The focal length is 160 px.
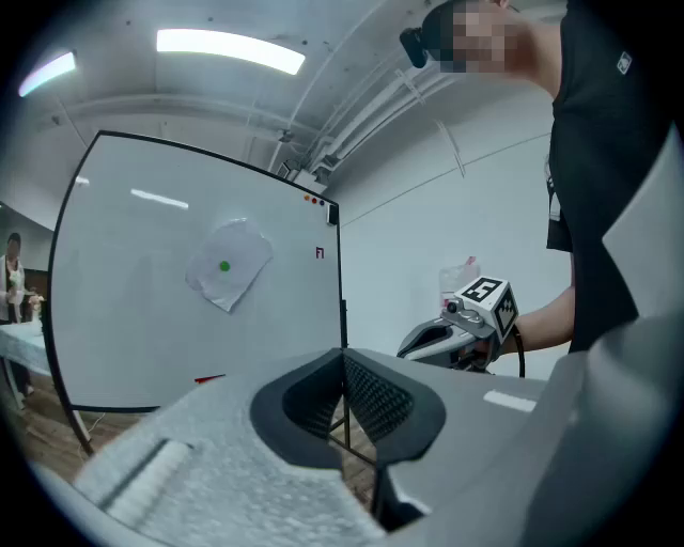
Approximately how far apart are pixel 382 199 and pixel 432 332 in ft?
6.131

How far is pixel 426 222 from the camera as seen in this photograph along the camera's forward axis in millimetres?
1363

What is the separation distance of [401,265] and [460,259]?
0.564 metres

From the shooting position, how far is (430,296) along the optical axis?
1.296 metres

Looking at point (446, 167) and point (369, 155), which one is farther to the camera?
point (369, 155)

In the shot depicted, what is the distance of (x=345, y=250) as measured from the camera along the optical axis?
2.236 metres

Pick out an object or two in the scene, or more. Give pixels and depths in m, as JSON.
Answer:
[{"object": "paper", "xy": [228, 264], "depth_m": 0.496}]

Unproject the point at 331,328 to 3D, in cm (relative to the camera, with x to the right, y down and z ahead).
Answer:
(-5.7, 30.4, 82.1)

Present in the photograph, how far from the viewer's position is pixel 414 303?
4.641 feet

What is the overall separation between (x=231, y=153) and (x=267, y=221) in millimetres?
2900

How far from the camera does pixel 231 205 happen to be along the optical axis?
20.45 inches

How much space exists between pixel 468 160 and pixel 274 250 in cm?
167.8

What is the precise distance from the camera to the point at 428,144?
131.4cm

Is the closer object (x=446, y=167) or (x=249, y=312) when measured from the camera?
(x=249, y=312)

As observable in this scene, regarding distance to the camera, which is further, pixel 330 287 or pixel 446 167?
pixel 446 167

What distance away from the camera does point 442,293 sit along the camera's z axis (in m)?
1.044

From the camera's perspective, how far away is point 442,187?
4.044 ft

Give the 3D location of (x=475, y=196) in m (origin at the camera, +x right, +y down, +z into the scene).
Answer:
(1.063, -0.604, 1.011)
